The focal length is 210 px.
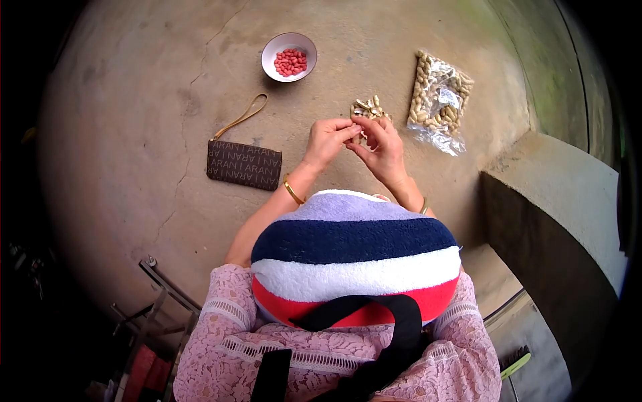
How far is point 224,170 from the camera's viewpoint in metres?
0.480

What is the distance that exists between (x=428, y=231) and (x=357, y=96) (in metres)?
0.369

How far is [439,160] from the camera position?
0.502m

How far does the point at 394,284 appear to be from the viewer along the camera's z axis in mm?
160

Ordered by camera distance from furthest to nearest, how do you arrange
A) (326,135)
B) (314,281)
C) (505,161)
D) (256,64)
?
1. (505,161)
2. (256,64)
3. (326,135)
4. (314,281)

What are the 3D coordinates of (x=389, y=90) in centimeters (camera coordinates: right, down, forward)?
(16.8, -26.9, 42.2)

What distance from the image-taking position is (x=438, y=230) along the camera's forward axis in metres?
0.184

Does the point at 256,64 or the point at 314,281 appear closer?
the point at 314,281

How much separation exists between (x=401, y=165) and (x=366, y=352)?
0.276 m

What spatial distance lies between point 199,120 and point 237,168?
170mm

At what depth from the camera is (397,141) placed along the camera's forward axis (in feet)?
0.991

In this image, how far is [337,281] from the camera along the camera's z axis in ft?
0.534

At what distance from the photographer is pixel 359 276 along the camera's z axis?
0.163 m

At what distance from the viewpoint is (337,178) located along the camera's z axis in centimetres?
52.1

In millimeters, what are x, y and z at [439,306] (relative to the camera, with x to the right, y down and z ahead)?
(122, 106, 164)

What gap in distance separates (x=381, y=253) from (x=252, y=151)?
1.300ft

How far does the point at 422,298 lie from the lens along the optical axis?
155 millimetres

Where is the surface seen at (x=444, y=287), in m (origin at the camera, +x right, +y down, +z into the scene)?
(0.121, 0.081, 0.160)

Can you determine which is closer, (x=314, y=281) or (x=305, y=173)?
(x=314, y=281)

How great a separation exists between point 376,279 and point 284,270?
0.258ft

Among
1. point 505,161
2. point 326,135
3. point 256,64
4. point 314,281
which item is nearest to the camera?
point 314,281

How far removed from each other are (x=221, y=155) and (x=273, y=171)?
14.0 centimetres
